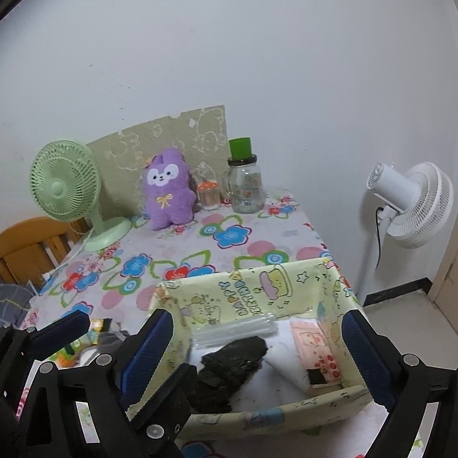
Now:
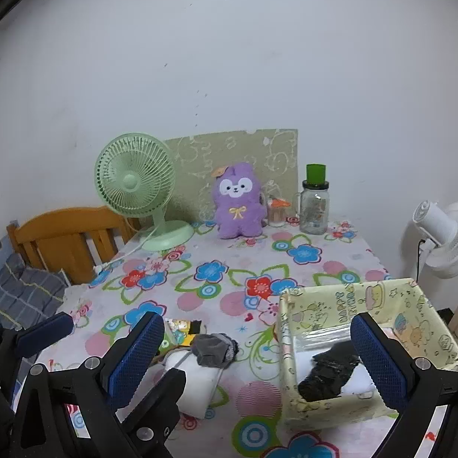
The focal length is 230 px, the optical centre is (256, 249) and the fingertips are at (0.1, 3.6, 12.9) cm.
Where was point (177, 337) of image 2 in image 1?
[91, 336]
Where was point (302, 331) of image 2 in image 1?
[199, 326]
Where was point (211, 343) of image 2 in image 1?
[107, 341]
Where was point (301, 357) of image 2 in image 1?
[197, 356]
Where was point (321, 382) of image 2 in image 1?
[201, 389]
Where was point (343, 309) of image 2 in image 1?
[236, 300]
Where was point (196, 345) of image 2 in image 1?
[98, 343]
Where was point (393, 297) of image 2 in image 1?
[303, 282]
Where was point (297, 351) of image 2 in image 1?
[196, 349]
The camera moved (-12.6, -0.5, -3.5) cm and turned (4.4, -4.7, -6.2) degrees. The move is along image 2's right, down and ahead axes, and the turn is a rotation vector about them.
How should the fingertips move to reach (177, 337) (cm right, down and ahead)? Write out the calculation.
Same point in image 1: (91, 336)
Lens distortion: too large to triangulate
Estimated depth ≈ 30.6 cm
Right of the camera ≈ -11.6 cm
Down from the camera ≈ 13.0 cm
Offset = (right, down, depth) - fingertips = (-11.6, 13.0, 30.6) - (0.1, 3.6, 12.9) = (-11.7, 9.4, 17.7) cm
Would the fingertips close on that exact spot? no
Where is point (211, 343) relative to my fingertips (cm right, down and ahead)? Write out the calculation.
Same point in image 1: (107, 341)
Lens distortion: too large to triangulate
Estimated depth ≈ 27.5 cm
Right of the camera ≈ -5.9 cm
Down from the camera ≈ 12.1 cm
Offset = (right, down, depth) - fingertips = (-5.9, 12.1, 27.5) - (0.1, 3.6, 12.9) = (-6.0, 8.5, 14.6) cm
Would the fingertips close on that exact spot? no
